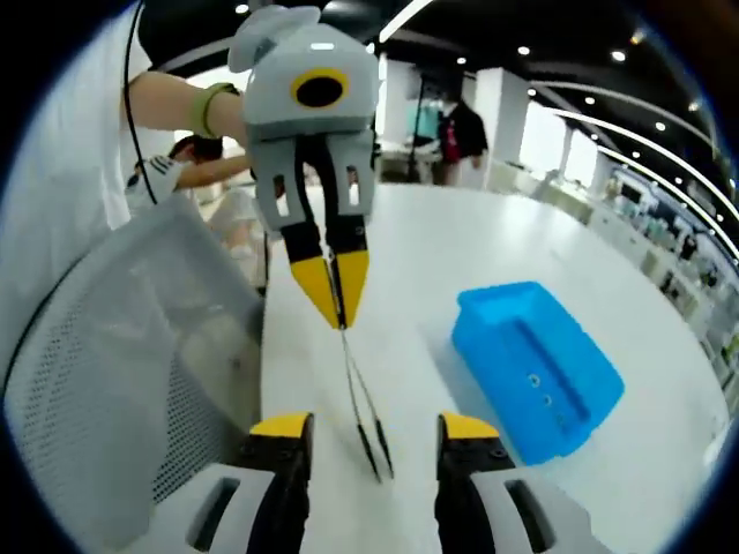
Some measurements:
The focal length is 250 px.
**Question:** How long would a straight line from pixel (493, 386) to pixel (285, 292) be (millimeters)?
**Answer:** 247 millimeters.

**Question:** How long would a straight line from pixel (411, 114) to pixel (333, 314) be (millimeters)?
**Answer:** 2020 millimeters.

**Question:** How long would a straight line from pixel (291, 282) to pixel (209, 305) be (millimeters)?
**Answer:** 119 millimeters.

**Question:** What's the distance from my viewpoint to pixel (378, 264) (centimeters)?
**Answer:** 34.3 centimeters.

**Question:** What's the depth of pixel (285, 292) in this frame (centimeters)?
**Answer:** 28.5 centimeters.

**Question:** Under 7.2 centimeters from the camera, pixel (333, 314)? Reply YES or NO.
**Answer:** NO.

